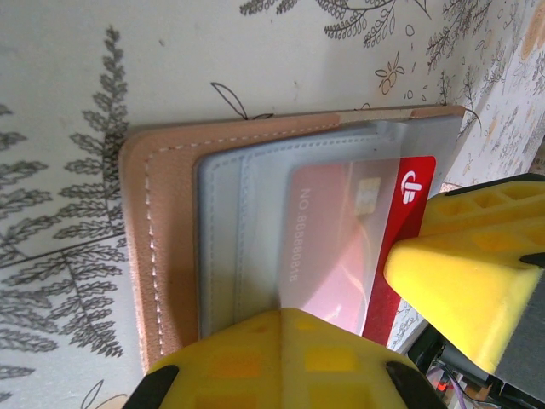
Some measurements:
Determine whether the surface at (504,391) is positioned farther from the camera than the surface at (313,209).
=> Yes.
Guess how far the surface at (267,46) is from the lens. No need to be exact.
=> About 3 inches from the camera.
Quick one: depth of the surface at (473,119)? No need to be exact.
=> The depth is 8 inches.
How far does the camera sit from the surface at (392,77)? No need to be exact.
=> It's about 4 inches away.
